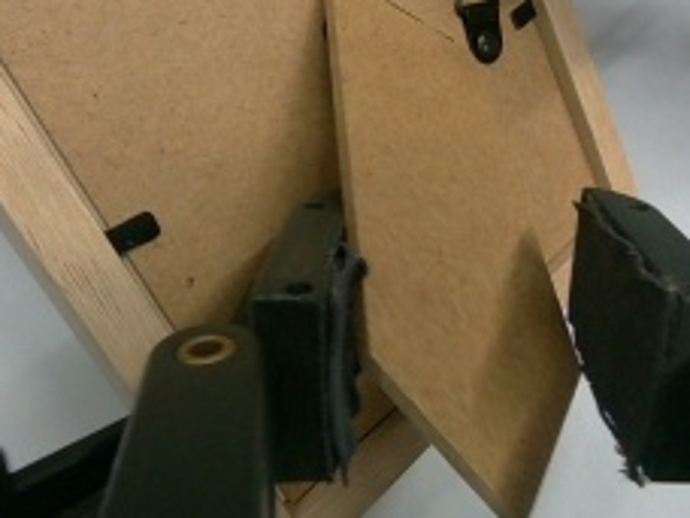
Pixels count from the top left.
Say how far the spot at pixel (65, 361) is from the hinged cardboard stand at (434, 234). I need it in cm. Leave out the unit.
9.9
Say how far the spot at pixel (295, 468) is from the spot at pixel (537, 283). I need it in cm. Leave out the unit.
4.3
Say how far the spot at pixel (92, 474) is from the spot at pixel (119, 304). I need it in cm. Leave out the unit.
3.8
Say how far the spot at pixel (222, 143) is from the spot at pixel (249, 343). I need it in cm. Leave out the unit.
5.4
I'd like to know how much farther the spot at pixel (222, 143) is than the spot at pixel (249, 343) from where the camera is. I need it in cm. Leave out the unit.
4.4
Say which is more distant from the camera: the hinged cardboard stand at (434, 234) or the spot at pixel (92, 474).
hinged cardboard stand at (434, 234)
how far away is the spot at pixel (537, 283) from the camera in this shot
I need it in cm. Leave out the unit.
9.4
